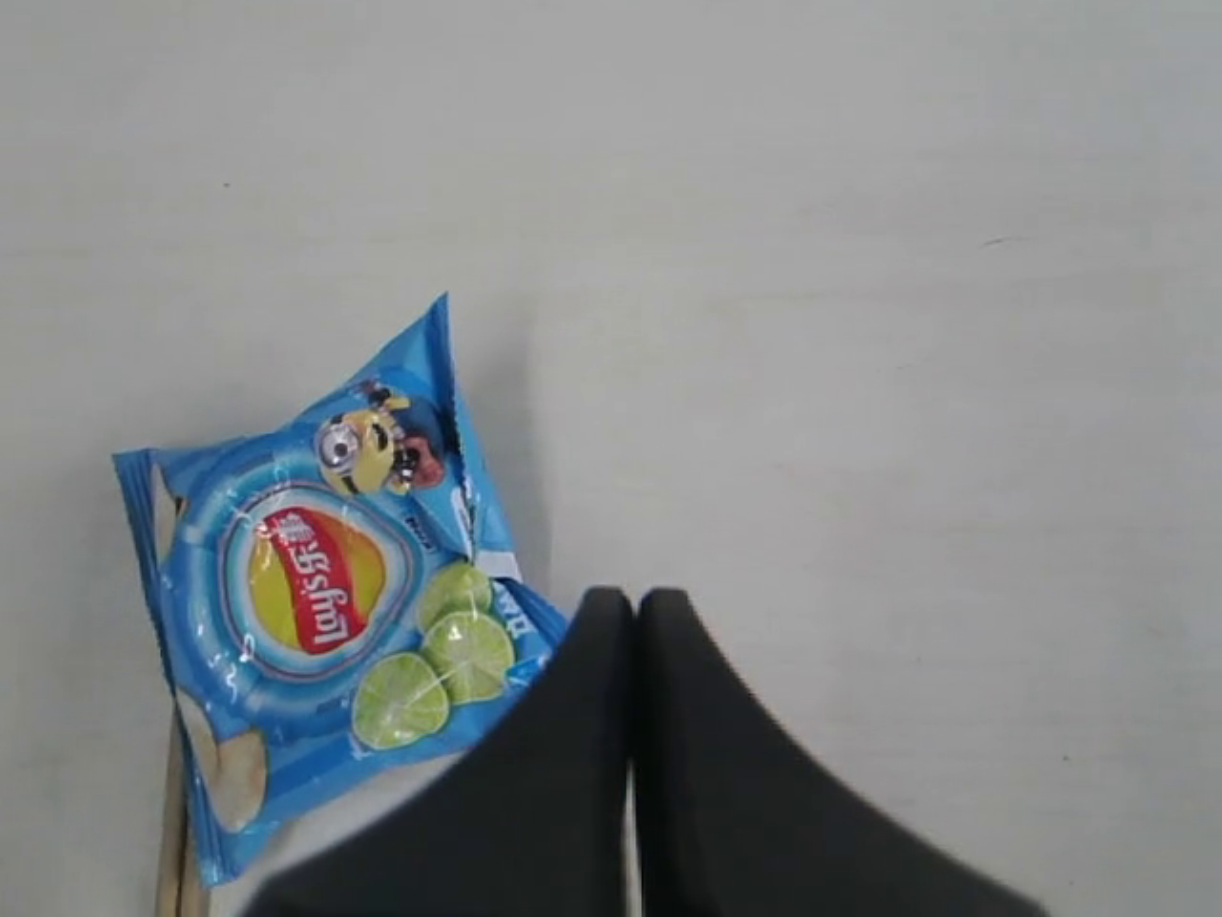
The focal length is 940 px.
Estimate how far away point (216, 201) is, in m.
0.34
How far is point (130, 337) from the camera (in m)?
0.33
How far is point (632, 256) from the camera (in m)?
0.32
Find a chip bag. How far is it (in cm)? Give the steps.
Position in the image: (350, 625)
Edge pixels: (163, 653), (506, 525)
Size in pixels = √((506 - 163)² + (653 - 525)²) = 366 px
Real size ≈ 10.3 cm
Depth = focal length · real size / size in pixels = 940 · 10.3 / 366 = 26.5 cm
